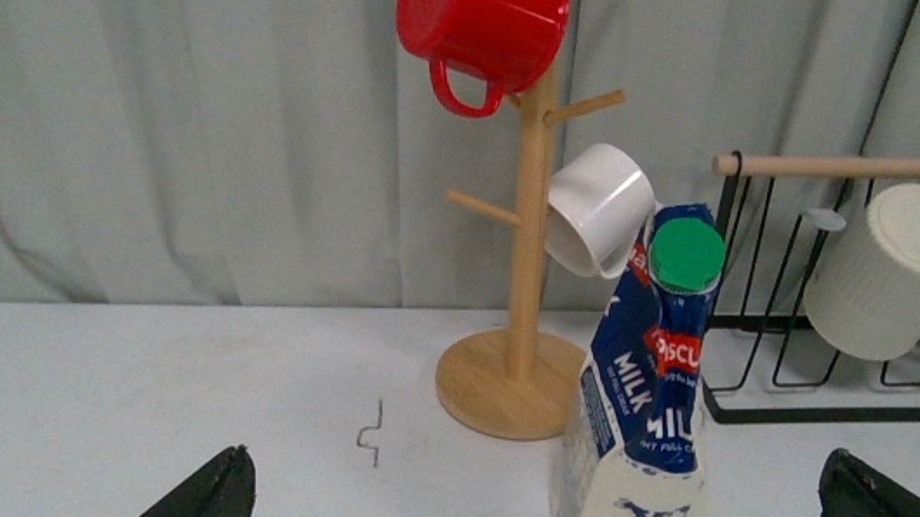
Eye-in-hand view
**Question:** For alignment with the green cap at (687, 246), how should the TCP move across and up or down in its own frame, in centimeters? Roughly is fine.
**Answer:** 9 to the right, then 5 down

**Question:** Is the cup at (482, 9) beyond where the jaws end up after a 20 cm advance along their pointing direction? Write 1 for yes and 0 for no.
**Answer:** 1

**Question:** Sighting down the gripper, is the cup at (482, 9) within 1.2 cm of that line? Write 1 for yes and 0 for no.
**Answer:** 0

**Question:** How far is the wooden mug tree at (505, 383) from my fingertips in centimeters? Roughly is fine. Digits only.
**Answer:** 41

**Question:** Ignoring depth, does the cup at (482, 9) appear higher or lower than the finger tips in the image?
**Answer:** higher

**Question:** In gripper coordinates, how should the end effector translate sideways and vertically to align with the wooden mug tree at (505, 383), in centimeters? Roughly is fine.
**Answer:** 2 to the right, then 24 down

